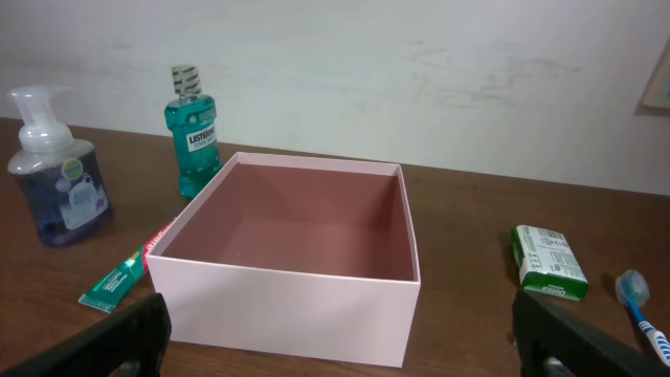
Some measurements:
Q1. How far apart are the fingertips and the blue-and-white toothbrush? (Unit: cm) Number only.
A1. 38.5

